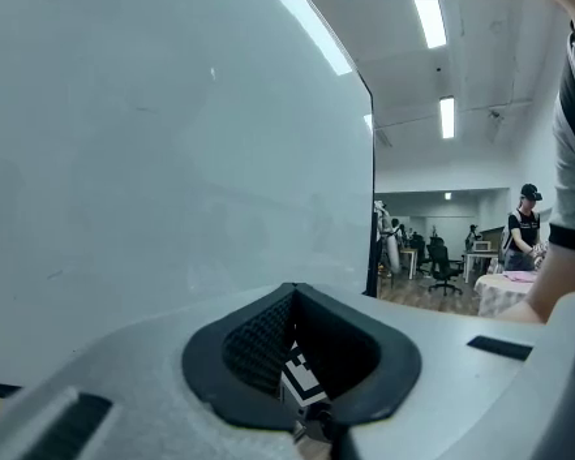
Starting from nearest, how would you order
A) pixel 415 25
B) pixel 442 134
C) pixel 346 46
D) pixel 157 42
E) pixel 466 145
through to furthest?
pixel 157 42 < pixel 415 25 < pixel 346 46 < pixel 442 134 < pixel 466 145

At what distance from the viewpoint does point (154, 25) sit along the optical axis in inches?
5.10

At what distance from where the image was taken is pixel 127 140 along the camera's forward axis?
0.155 meters

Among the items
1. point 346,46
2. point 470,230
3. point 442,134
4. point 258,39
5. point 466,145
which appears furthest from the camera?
point 470,230

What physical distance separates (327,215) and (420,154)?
505.8 cm

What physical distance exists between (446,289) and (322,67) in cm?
435.7

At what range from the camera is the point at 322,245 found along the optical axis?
0.473 m

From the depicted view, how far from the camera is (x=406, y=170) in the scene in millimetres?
4344

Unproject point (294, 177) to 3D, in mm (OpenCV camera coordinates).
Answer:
(12, -99, 365)

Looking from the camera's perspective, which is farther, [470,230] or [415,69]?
[470,230]

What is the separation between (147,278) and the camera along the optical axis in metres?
0.195

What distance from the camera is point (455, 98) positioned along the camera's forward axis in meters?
2.076

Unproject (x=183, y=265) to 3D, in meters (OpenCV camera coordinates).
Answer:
(-0.124, 0.046, 0.226)

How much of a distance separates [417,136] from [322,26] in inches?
185.99

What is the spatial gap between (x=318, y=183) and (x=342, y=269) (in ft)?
0.895

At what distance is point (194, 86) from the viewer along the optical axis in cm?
19.4

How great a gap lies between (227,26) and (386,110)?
13.339 ft

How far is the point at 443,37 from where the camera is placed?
92.4 cm

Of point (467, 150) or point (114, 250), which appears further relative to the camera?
point (467, 150)

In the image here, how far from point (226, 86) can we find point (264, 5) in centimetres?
23.9

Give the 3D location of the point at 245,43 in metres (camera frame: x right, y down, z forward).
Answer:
(-0.073, -0.303, 0.231)

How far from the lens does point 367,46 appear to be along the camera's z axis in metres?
1.748

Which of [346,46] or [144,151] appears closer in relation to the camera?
[144,151]
